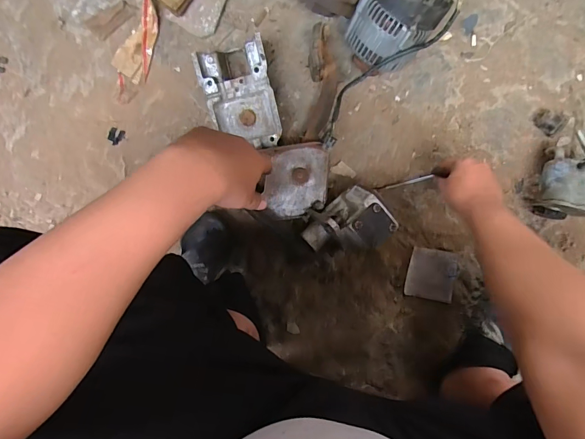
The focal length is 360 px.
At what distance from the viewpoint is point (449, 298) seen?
0.701 m

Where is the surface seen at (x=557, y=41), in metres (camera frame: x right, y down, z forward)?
(0.519, -0.348, 0.704)

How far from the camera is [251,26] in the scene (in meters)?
0.729

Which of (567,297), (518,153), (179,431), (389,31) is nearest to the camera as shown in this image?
(567,297)

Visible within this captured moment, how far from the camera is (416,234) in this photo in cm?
72.5

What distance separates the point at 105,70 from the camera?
0.739 metres

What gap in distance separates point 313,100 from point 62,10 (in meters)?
0.536

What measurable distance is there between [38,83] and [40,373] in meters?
0.734

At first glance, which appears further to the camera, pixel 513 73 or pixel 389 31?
pixel 513 73

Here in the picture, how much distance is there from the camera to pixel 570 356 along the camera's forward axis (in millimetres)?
298

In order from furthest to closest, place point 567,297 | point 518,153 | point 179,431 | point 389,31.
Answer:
point 518,153, point 389,31, point 179,431, point 567,297

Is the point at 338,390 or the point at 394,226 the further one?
the point at 394,226

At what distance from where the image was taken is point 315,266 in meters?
0.739

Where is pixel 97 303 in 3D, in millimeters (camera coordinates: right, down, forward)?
(-136, 58, 250)

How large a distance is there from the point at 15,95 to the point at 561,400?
0.994 m

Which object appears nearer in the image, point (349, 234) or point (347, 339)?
point (349, 234)

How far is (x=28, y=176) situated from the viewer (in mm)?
758

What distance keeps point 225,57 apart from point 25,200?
1.701 feet

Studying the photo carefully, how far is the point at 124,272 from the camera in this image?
10.25 inches

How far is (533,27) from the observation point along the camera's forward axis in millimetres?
706

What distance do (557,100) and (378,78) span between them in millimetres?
347

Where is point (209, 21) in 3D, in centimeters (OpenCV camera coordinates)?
(-16.5, -39.4, 71.3)

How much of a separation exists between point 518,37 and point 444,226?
40.1 centimetres
